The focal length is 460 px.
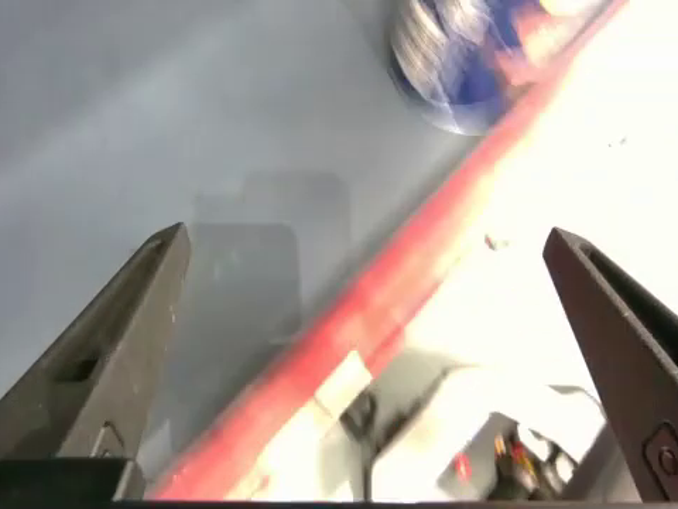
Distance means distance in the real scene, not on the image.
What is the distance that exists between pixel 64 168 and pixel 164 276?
0.124 meters

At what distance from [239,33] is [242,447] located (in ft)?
0.632

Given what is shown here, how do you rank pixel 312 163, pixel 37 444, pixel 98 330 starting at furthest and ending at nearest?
pixel 312 163 > pixel 98 330 > pixel 37 444

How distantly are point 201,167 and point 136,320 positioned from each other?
0.401 feet

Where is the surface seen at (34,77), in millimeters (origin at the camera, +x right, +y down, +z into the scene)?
(-143, -83, 216)

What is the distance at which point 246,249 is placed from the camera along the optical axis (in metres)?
0.189

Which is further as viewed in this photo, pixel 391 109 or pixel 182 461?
pixel 391 109

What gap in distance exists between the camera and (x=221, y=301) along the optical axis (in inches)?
7.09

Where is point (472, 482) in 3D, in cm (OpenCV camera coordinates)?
(24.1, 41.5, 83.4)

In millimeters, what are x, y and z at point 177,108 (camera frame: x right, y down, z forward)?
(-75, -67, 213)

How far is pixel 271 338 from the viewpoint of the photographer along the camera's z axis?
0.576 ft

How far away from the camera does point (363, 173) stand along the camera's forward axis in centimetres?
20.4

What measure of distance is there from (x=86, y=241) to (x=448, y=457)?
81.6cm

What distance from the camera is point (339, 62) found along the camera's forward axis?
0.227m

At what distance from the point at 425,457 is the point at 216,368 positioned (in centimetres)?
78.2

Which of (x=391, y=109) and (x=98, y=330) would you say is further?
(x=391, y=109)

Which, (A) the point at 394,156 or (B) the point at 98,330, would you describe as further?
(A) the point at 394,156

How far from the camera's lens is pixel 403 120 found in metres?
0.215

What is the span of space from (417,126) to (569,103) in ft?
0.343

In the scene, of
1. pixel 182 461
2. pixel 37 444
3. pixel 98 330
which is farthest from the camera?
pixel 182 461

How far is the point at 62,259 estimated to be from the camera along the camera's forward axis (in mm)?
184

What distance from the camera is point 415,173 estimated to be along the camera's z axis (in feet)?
0.671

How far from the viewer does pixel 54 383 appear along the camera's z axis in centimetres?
7.5
